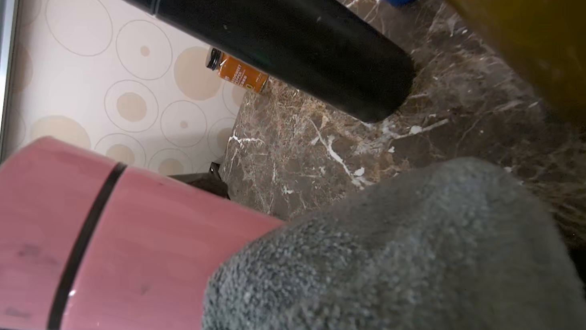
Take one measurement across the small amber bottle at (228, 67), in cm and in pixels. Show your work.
True span ≈ 10.4 cm
Opposite edges: (208, 58), (263, 85)
Span in pixels = √((263 - 208)² + (85 - 58)²) = 61 px
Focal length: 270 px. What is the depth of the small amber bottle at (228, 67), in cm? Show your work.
Depth = focal length × true span / span in pixels = 270 × 10.4 / 61 = 46.0 cm
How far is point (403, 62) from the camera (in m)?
0.216
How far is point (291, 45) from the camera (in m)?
0.179
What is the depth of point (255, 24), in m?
0.167
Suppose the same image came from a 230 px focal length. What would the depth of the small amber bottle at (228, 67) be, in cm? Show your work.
Depth = focal length × true span / span in pixels = 230 × 10.4 / 61 = 39.2 cm
